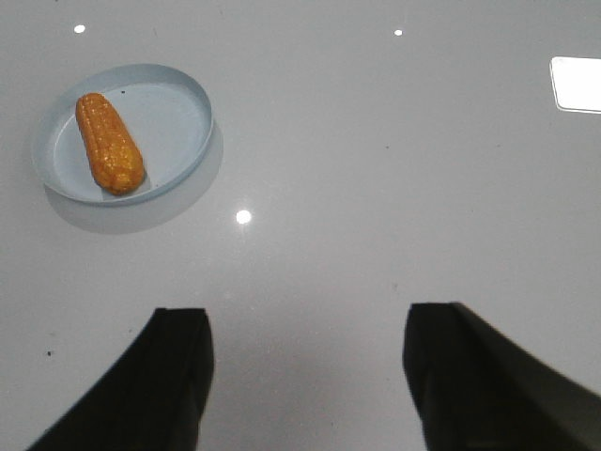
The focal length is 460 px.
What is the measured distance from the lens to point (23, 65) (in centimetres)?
56.1

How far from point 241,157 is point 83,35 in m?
0.294

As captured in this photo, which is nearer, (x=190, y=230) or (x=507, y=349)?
(x=507, y=349)

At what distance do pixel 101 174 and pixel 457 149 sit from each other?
1.112ft

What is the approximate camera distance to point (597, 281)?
0.382m

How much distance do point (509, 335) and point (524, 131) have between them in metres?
0.216

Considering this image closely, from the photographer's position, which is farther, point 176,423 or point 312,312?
point 312,312

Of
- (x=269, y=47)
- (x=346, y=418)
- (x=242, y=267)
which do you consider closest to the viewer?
(x=346, y=418)

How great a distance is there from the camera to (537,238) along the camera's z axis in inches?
15.96

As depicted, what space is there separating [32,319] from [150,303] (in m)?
0.098

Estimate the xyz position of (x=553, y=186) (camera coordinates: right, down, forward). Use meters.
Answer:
(0.237, -0.026, 0.432)

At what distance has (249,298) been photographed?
15.34 inches

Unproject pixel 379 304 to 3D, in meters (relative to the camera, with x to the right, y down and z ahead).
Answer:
(0.068, 0.074, 0.380)

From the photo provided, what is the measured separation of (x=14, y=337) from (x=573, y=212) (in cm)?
49.0

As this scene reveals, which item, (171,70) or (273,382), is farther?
(171,70)

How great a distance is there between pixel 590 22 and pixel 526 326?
399mm

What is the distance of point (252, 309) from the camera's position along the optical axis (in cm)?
38.4

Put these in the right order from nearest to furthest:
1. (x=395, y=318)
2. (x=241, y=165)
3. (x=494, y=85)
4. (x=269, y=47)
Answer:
(x=395, y=318) < (x=241, y=165) < (x=494, y=85) < (x=269, y=47)

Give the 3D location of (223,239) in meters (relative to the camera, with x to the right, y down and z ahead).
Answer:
(-0.068, 0.022, 0.421)

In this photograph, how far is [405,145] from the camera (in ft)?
1.528

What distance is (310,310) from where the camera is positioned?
381 millimetres

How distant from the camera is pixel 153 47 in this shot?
56.6 centimetres

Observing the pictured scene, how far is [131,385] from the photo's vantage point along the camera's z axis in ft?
0.279
